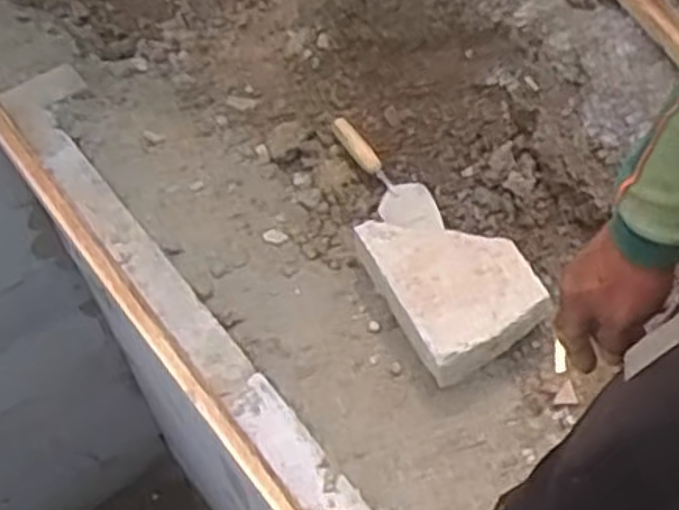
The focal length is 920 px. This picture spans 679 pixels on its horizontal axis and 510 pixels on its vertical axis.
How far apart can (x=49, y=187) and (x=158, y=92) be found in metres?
0.290

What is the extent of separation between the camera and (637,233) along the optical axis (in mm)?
577

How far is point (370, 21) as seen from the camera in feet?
5.214

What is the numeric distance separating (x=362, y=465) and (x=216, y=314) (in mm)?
317

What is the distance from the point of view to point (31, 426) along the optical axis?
2.131m

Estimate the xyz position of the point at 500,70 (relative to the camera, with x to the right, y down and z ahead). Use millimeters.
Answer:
(256, -293, 1449)

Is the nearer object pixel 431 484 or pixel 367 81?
pixel 431 484

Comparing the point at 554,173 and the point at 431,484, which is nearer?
the point at 431,484

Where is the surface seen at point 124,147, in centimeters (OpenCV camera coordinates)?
(-34.1, -17.1, 153.1)

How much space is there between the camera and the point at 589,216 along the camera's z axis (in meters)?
1.370

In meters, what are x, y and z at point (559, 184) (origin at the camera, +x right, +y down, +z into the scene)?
(0.338, -0.108, 1.384)

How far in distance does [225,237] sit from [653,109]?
0.683 metres

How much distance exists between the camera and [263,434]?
1284mm

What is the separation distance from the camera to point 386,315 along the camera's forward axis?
139.3cm

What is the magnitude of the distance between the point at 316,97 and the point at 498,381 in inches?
23.28

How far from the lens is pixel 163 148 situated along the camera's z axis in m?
1.542

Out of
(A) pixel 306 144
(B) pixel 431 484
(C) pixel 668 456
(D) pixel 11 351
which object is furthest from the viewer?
(D) pixel 11 351

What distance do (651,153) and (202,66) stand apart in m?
1.226

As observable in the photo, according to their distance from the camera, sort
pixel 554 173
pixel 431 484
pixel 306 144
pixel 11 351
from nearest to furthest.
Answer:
pixel 431 484
pixel 554 173
pixel 306 144
pixel 11 351

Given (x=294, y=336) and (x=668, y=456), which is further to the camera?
(x=294, y=336)

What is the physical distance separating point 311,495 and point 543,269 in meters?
0.489

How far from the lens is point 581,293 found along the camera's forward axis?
2.059 ft

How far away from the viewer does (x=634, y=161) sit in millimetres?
554
